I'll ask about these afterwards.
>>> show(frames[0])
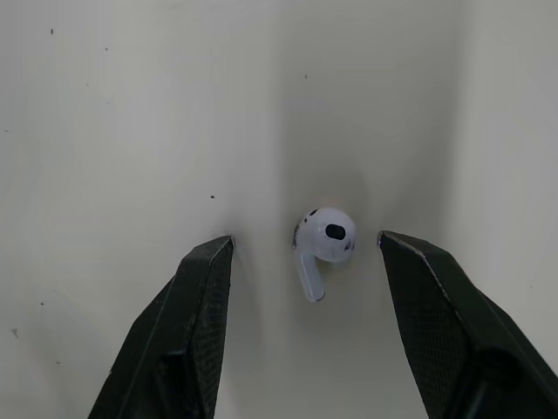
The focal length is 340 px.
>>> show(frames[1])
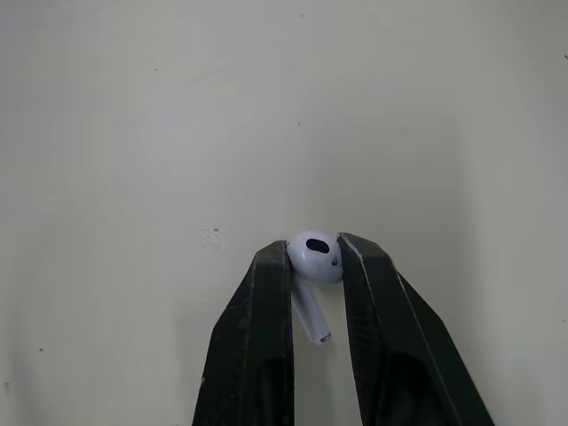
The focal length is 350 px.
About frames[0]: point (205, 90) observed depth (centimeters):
9
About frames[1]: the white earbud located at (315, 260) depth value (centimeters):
9
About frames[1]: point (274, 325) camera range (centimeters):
7
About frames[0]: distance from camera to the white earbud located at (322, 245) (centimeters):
10
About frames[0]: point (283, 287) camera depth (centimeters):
11
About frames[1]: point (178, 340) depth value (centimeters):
10
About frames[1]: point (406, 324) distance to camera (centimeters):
6
